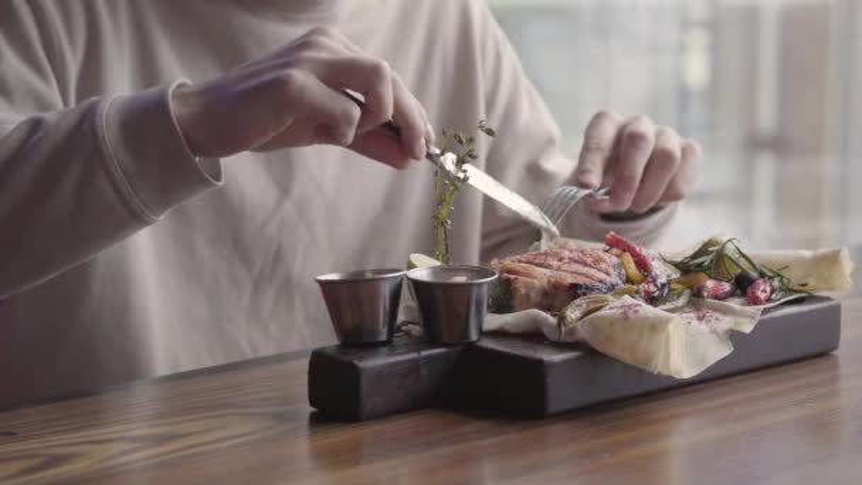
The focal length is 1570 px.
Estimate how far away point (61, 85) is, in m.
1.417
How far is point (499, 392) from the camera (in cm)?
102.4
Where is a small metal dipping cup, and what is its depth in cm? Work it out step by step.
Position in the image: (363, 304)
Endpoints: (321, 291), (397, 311)
Span in pixels = sqrt((397 - 321)^2 + (311 - 291)^2) = 79 px
Actual span: about 5.2 cm
Depth = focal length * actual span / span in pixels = 1570 * 5.2 / 79 = 103.3 cm
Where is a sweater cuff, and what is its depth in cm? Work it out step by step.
Position in the image: (153, 153)
Endpoints: (121, 95), (180, 202)
Span in pixels = sqrt((180 - 121)^2 + (202 - 95)^2) = 122 px
Actual span: about 8.8 cm
Depth = focal length * actual span / span in pixels = 1570 * 8.8 / 122 = 113.2 cm
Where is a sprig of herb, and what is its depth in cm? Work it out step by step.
Position in the image: (451, 183)
Endpoints: (434, 257), (479, 121)
Span in pixels = sqrt((479 - 434)^2 + (257 - 121)^2) = 143 px
Actual span: about 10.6 cm
Depth = focal length * actual span / span in pixels = 1570 * 10.6 / 143 = 116.4 cm
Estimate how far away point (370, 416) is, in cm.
100.7
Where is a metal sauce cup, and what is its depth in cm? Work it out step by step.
Position in the image: (451, 301)
Endpoints: (440, 265), (465, 342)
Span in pixels = sqrt((465 - 440)^2 + (342 - 265)^2) = 81 px
Actual span: about 5.4 cm
Depth = focal length * actual span / span in pixels = 1570 * 5.4 / 81 = 104.7 cm
